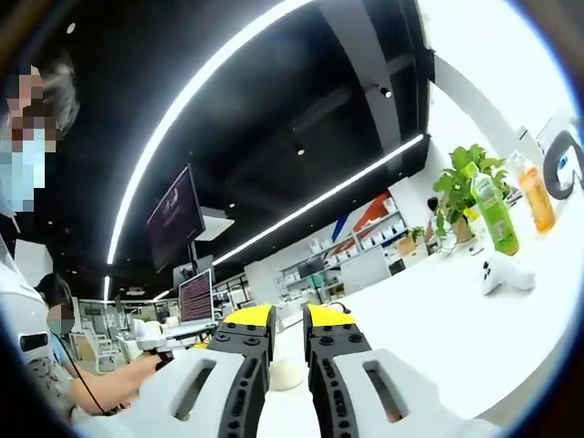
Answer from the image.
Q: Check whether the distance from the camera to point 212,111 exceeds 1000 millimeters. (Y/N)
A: Y.
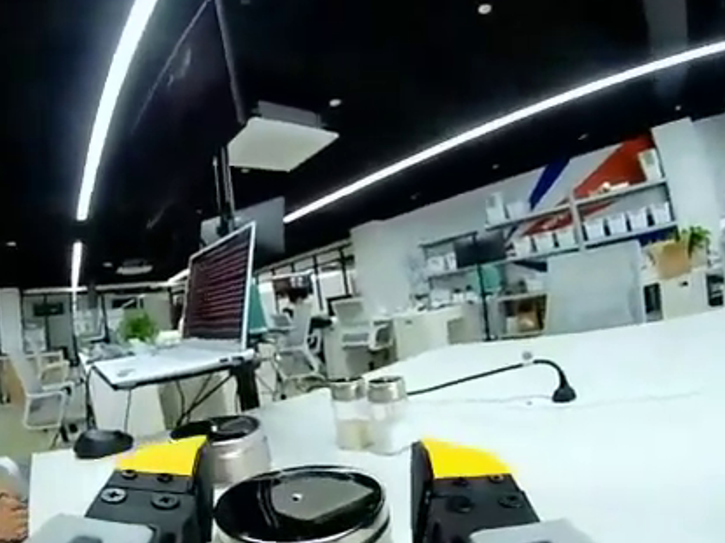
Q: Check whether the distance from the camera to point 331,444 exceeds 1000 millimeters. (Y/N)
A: N.
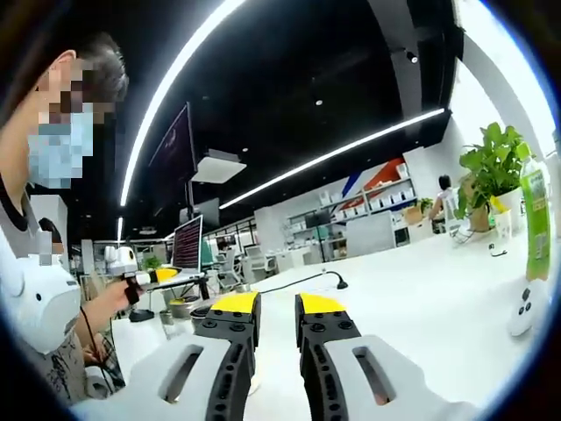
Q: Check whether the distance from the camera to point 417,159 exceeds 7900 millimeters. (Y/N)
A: N.
